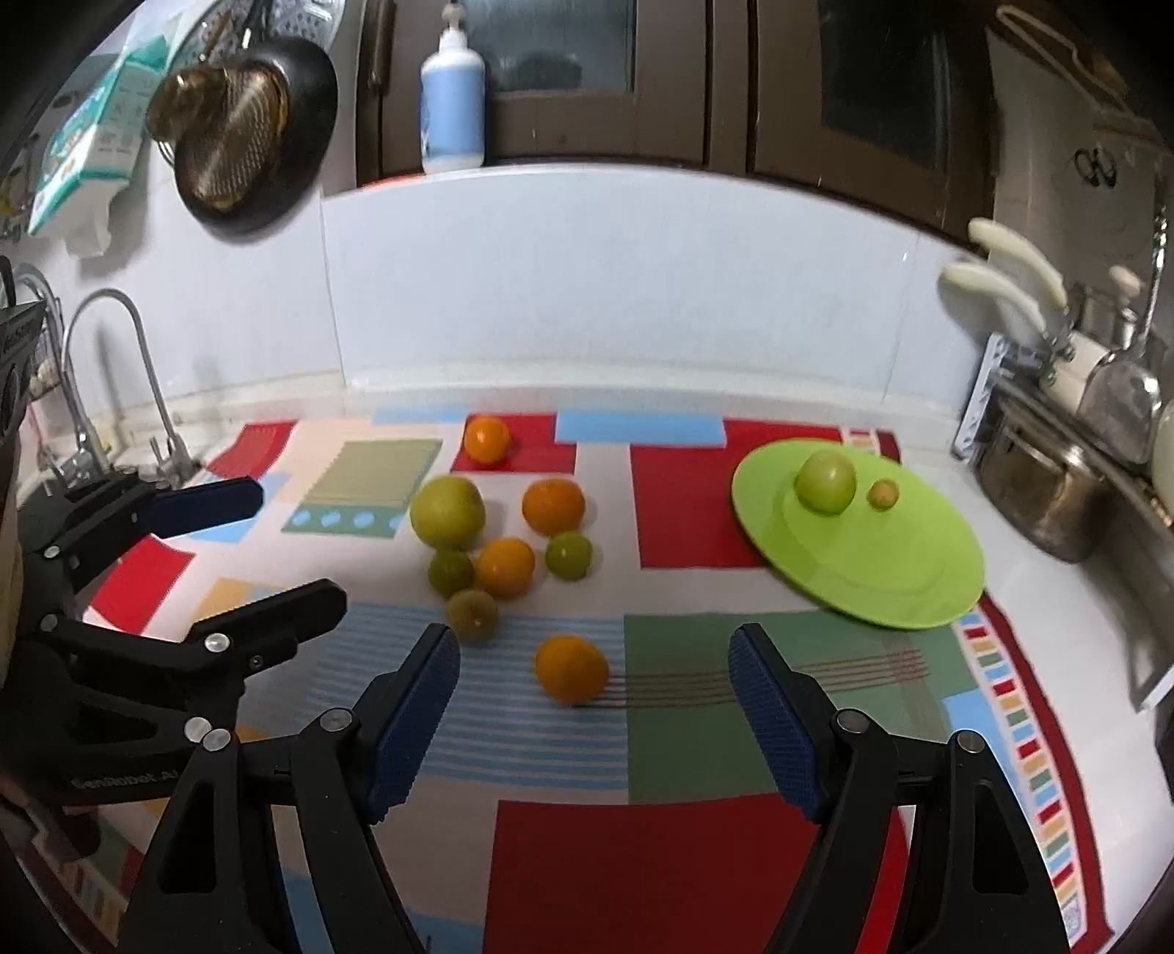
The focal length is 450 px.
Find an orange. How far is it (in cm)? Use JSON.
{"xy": [572, 671], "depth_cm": 19.3}
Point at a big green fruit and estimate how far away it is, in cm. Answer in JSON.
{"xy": [446, 511], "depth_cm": 26.5}
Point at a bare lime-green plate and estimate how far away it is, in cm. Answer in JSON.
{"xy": [902, 568], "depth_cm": 27.3}
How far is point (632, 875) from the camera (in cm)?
13.6
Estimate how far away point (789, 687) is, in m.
0.084
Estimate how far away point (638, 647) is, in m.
0.233
